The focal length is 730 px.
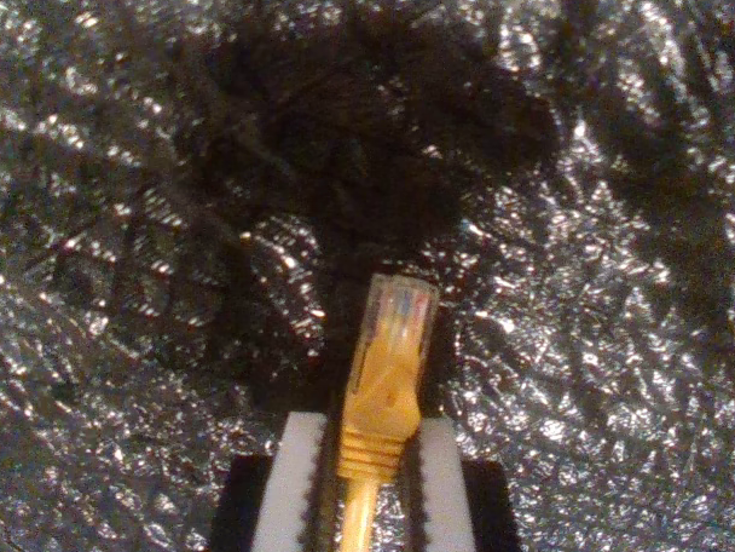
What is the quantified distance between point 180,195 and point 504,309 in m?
0.061

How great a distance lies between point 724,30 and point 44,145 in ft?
0.349

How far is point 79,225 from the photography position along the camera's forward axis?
0.382 ft

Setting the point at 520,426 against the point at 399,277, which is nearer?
the point at 399,277

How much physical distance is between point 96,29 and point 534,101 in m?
0.066

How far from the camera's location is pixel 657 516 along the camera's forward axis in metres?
0.169

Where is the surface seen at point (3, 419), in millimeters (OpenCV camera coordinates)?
(-64, 25, 130)

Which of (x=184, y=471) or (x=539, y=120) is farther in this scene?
(x=184, y=471)

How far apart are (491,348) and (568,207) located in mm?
30

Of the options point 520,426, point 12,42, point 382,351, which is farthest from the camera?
point 520,426

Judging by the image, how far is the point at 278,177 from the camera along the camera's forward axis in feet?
0.388

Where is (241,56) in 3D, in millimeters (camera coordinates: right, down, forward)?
(-19, -32, 109)

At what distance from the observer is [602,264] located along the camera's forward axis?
13.3cm

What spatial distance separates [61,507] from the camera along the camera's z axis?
0.142 meters

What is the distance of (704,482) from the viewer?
16.6 cm

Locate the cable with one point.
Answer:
(386,384)

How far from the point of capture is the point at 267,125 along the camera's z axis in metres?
0.114

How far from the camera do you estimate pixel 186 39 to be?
10.6 centimetres
